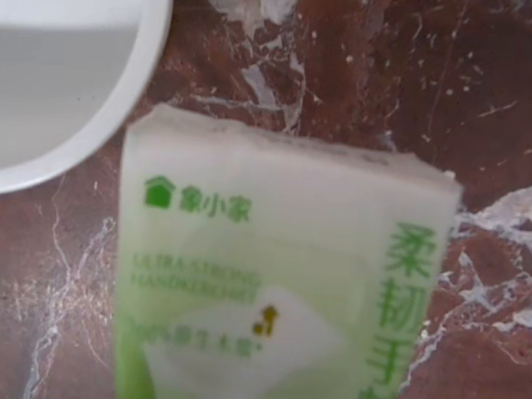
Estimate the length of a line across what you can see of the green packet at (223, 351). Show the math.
True size ≈ 4.6 cm
Edge pixels: (115, 329), (400, 387)
Size in pixels = √((400 - 115)² + (387 - 329)²) = 291 px
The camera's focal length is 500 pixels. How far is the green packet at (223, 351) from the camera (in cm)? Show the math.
Distance from the camera = focal length · true size / size in pixels = 500 · 4.6 / 291 = 7.9 cm
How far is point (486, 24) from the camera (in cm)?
17.3
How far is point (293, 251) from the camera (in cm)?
7.5
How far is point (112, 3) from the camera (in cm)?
17.5
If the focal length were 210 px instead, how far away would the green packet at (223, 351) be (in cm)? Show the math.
Distance from the camera = focal length · true size / size in pixels = 210 · 4.6 / 291 = 3.3 cm
